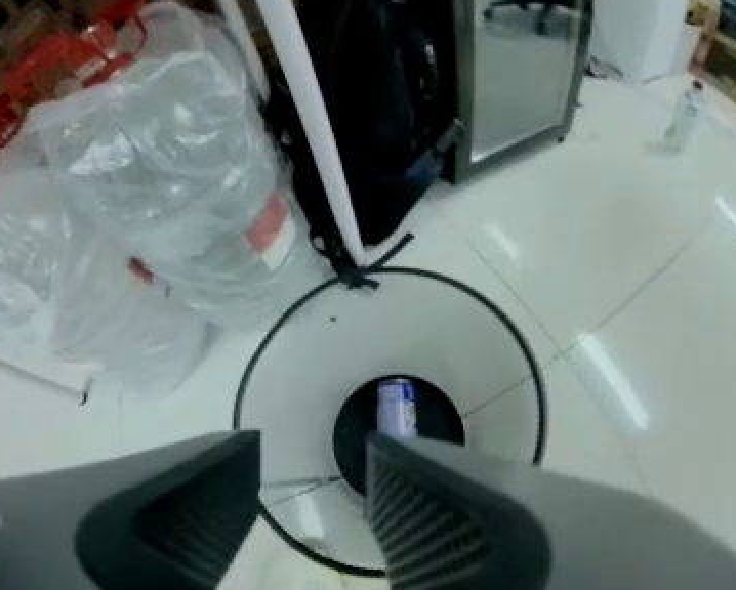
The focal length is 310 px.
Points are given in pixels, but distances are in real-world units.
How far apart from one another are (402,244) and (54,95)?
1.897ft

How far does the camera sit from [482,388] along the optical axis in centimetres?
45.3

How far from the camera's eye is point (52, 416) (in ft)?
1.659

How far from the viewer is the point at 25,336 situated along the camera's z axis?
0.241 meters

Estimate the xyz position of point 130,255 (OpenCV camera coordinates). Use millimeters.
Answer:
(-330, -56, 352)

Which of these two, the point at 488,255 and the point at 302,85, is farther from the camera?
the point at 488,255

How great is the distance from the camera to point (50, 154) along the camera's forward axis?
18.7cm

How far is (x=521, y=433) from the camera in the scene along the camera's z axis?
1.361 ft

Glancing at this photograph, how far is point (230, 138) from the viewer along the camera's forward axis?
27.3cm

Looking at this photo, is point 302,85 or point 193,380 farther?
point 193,380

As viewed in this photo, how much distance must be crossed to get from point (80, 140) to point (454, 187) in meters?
0.648

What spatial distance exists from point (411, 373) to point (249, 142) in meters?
0.392

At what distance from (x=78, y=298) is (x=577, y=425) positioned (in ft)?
2.296

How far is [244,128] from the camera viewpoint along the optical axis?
28.5 centimetres

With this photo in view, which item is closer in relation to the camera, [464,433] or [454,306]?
[464,433]

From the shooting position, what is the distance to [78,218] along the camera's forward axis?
26.9 centimetres

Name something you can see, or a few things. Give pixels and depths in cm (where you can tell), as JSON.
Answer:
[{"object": "bottle", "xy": [396, 406]}, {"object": "bin", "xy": [511, 359], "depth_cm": 46.7}]

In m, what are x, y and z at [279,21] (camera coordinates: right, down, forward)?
(-0.073, -0.263, 0.228)
